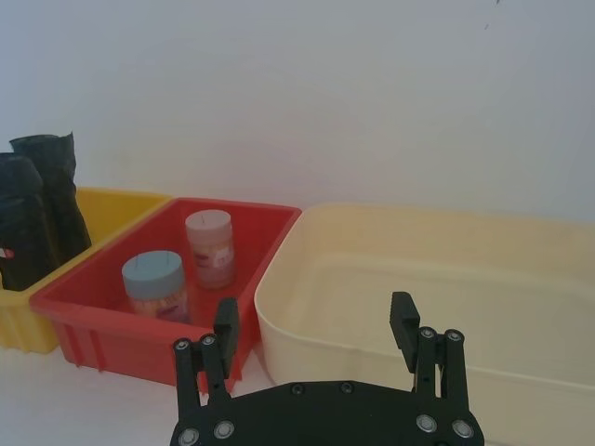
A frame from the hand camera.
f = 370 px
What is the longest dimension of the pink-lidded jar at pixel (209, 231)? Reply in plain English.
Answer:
0.090 m or so.
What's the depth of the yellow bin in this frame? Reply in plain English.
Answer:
Roughly 0.528 m.
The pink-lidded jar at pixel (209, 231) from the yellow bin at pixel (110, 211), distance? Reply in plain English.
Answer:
Around 0.229 m, point to point.
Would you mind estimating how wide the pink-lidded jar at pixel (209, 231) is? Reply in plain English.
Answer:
The pink-lidded jar at pixel (209, 231): about 0.042 m.
